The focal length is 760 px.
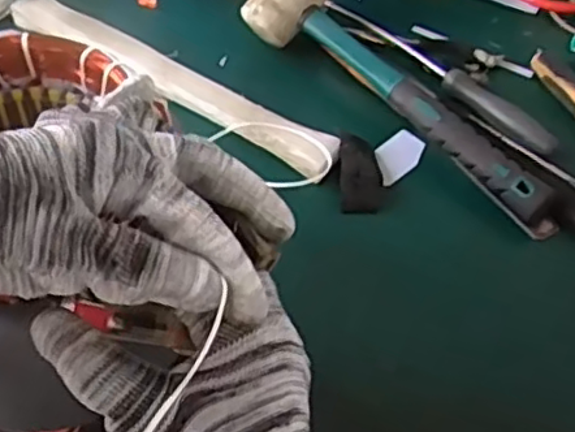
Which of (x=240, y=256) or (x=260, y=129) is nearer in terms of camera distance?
(x=240, y=256)

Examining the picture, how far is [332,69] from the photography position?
61.7 centimetres

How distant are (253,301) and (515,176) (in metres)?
0.31

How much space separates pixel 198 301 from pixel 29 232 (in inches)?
2.41

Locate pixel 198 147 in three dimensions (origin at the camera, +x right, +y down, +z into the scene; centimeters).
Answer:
(-3.4, -2.6, 29.3)

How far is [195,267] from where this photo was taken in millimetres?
264

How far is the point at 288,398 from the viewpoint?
0.29 meters

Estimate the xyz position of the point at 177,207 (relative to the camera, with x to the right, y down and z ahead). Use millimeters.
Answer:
(-38, -3, 263)

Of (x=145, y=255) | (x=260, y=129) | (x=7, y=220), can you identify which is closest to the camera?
(x=7, y=220)

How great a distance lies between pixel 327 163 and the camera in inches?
20.89

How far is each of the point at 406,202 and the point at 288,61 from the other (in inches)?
6.55

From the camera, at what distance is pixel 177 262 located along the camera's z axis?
26.2cm

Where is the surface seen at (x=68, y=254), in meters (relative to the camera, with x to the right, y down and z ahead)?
(-0.069, 0.012, 0.241)

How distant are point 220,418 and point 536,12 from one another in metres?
0.54

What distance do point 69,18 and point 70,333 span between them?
0.40m

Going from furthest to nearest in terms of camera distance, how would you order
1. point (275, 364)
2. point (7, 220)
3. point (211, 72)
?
point (211, 72) → point (275, 364) → point (7, 220)

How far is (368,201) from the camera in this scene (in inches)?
21.07

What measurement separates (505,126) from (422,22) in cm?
15.2

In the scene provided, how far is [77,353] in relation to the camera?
0.27 meters

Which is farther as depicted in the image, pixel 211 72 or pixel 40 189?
pixel 211 72

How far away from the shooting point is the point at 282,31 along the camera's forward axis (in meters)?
0.61

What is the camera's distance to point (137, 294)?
10.07 inches

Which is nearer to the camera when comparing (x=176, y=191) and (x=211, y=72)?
(x=176, y=191)
